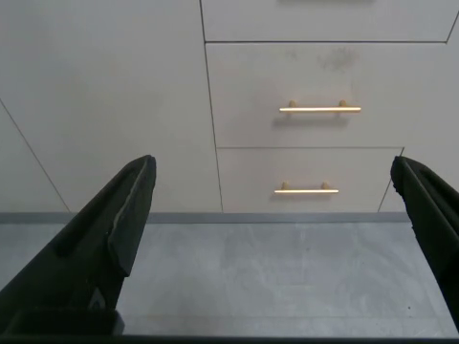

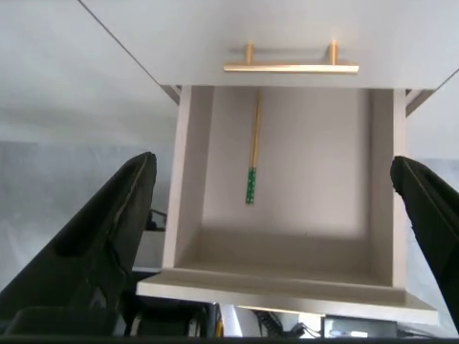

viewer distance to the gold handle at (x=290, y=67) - 325 millimeters.
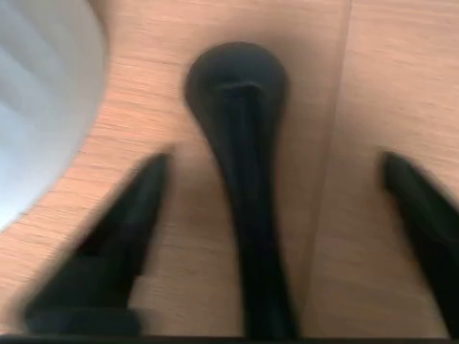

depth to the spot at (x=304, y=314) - 116 millimeters.
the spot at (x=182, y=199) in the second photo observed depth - 502 millimeters.
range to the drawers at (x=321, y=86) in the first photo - 546 millimeters.
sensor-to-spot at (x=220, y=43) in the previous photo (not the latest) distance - 305 millimeters.
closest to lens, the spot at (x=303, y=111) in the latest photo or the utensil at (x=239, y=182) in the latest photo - The utensil at (x=239, y=182) in the latest photo.
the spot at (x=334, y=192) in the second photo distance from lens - 582 millimeters.
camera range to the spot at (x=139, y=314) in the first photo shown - 738 millimeters.
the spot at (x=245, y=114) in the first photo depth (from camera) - 597 millimeters.
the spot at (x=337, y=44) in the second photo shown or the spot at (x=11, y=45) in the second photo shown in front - The spot at (x=337, y=44) in the second photo shown.
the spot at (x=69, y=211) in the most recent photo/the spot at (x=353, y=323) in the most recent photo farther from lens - The spot at (x=69, y=211) in the most recent photo.
